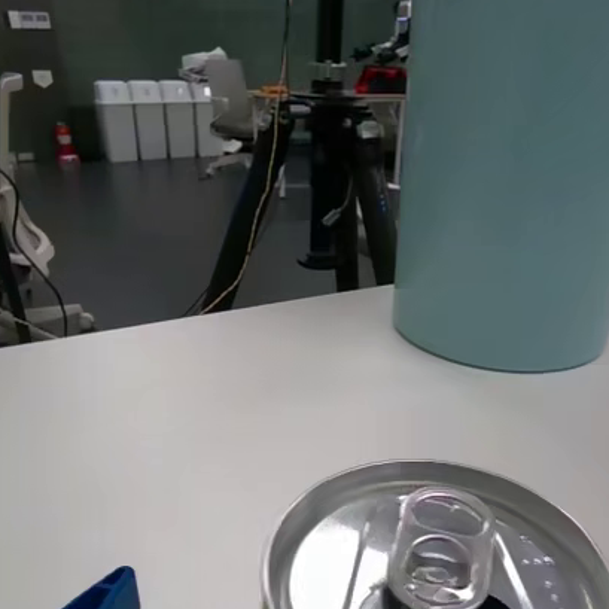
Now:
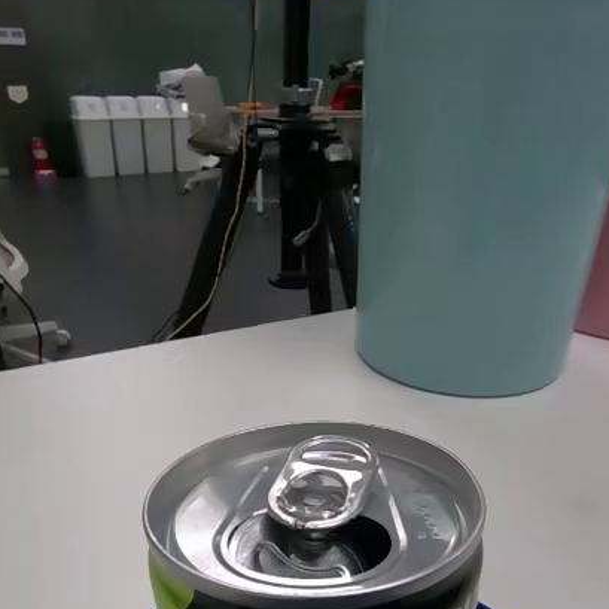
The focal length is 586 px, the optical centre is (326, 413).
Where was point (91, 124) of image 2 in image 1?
[114, 108]
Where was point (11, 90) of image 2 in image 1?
[36, 74]
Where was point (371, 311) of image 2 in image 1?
[411, 287]
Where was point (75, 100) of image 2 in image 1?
[98, 85]
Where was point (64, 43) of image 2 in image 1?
[88, 27]
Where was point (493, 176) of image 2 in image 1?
[547, 141]
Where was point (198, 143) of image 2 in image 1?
[221, 128]
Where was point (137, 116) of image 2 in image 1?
[160, 101]
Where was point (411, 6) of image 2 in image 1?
out of view
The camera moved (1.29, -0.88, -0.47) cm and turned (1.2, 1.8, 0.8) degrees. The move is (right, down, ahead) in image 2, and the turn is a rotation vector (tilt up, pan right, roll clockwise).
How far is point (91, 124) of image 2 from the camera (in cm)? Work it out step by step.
Same point in image 1: (114, 108)
Lens distortion: small
Without the rotation = (114, 108) rotated by (-1.2, -1.8, -0.8) degrees = (91, 123)
Shift in y = 123 - 124 = -1 px, too small to triangulate
Depth by eye: about 542.9 cm
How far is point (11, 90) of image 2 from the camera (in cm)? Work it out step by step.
Same point in image 1: (36, 74)
Lens distortion: small
Without the rotation = (36, 74) rotated by (-1.2, -1.8, -0.8) degrees = (12, 89)
Shift in x = 12 - 11 = 1 px, too small to triangulate
Depth by eye: about 528.3 cm
